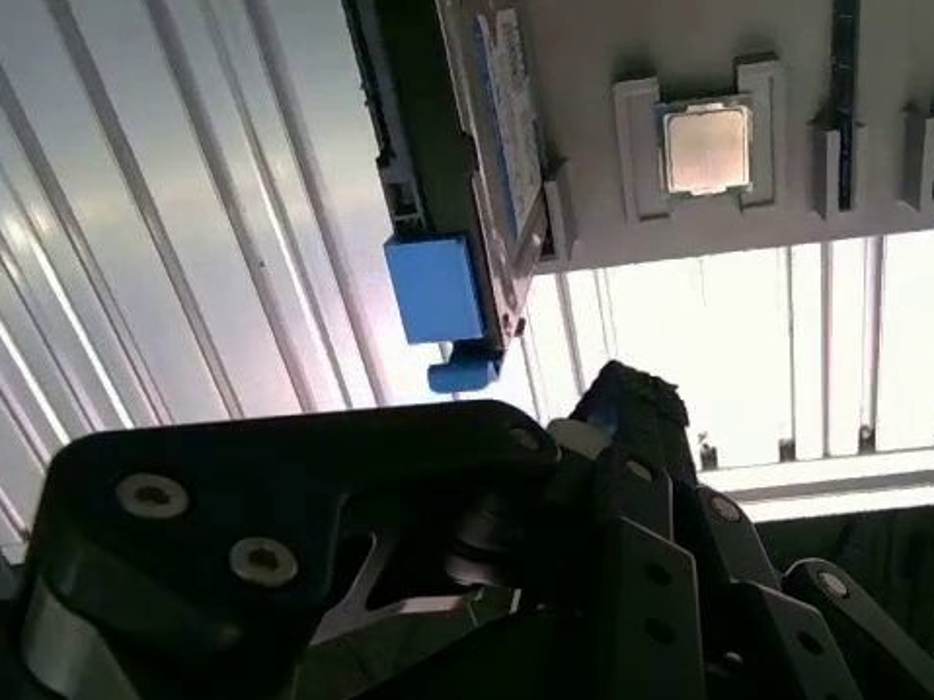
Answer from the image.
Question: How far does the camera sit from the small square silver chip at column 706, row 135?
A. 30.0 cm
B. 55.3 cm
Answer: A

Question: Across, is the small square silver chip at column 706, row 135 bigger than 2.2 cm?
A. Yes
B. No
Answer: A

